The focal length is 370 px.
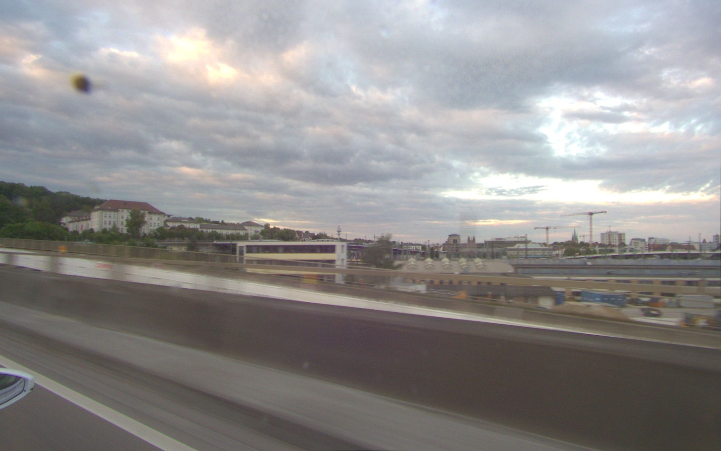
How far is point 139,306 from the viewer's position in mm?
5074

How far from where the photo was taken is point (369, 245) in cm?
6927

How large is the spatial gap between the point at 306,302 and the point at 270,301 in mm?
1758

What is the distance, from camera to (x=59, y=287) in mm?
6470

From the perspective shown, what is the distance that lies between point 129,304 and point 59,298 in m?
2.30

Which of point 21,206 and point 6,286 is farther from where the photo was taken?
point 21,206

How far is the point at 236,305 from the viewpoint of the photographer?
14.8m

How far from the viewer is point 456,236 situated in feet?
48.0

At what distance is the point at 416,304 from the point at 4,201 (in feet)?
44.3

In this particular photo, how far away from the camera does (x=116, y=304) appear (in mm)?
5391

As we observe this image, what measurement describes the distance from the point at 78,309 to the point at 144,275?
41.3ft

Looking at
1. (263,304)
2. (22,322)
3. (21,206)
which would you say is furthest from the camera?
(263,304)

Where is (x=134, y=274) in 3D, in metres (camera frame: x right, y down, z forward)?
(-10.81, 1.95, 17.65)

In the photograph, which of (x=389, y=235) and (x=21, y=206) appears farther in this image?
(x=389, y=235)

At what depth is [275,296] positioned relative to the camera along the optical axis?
13.2 metres

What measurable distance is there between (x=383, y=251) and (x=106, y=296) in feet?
194

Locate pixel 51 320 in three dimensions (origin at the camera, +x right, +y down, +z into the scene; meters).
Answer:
(-4.89, 1.34, 5.83)

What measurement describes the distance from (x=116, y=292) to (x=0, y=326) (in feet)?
7.25

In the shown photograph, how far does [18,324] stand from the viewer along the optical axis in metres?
5.60

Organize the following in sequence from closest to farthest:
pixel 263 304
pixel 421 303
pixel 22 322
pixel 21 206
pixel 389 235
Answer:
pixel 22 322, pixel 21 206, pixel 263 304, pixel 421 303, pixel 389 235

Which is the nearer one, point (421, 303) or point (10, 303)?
point (10, 303)

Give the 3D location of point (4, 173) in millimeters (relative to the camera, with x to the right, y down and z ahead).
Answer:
(-9335, -1469, 9648)

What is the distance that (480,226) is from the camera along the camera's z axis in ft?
47.2
